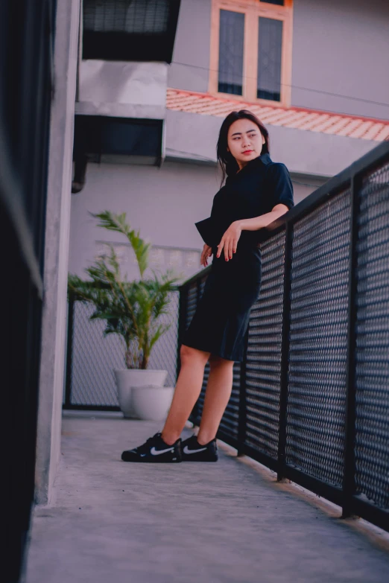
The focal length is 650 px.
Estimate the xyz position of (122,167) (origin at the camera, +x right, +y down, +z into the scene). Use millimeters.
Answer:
(-1005, -1740, 9023)

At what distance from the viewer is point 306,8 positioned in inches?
439

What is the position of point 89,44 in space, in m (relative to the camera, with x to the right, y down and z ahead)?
(-0.97, -2.28, 5.96)

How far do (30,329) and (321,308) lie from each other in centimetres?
115

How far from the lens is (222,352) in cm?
283

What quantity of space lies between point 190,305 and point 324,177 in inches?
200

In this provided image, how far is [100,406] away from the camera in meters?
6.56

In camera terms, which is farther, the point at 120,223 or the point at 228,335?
the point at 120,223

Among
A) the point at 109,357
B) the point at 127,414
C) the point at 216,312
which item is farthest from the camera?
the point at 109,357

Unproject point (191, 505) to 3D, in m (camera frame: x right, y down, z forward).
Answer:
(-0.01, 0.71, 2.14)

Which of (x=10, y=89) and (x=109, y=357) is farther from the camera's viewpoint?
(x=109, y=357)

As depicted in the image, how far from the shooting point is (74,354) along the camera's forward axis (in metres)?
6.94

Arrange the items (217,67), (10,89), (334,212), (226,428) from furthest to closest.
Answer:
1. (217,67)
2. (226,428)
3. (334,212)
4. (10,89)

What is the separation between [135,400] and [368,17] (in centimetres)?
891

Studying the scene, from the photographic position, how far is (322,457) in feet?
7.13

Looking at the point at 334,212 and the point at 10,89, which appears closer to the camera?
the point at 10,89

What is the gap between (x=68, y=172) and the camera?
96.8 inches

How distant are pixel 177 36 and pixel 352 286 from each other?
30.9ft

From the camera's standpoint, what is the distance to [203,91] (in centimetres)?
1067

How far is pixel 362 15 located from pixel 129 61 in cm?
680

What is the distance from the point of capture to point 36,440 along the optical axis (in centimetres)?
191

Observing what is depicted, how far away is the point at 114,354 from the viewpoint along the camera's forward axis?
7.70 m

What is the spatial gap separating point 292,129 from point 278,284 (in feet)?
23.4
